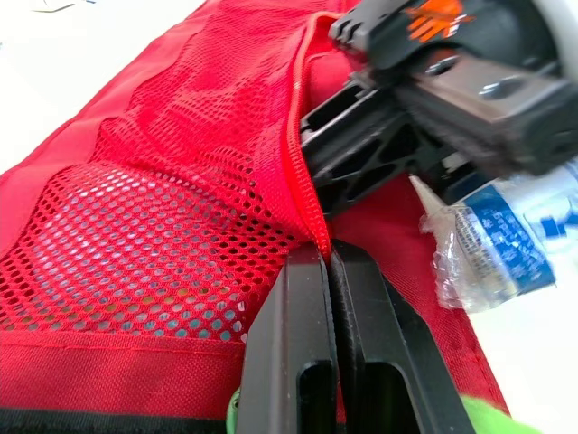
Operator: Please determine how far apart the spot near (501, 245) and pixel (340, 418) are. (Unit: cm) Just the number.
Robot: 7.0
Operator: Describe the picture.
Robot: Black gripper jaws are at the edge of a red mesh fabric item on a white surface, with a clear and blue plastic packet and part of another black and grey device nearby.
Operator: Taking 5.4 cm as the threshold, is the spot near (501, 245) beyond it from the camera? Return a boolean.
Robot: True
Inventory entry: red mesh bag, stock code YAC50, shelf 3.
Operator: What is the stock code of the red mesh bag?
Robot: The stock code is YAC50.
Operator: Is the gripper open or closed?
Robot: Closed, or nearly so
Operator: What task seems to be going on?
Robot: A gripper seems to be handling the edge of a red mesh fabric item.
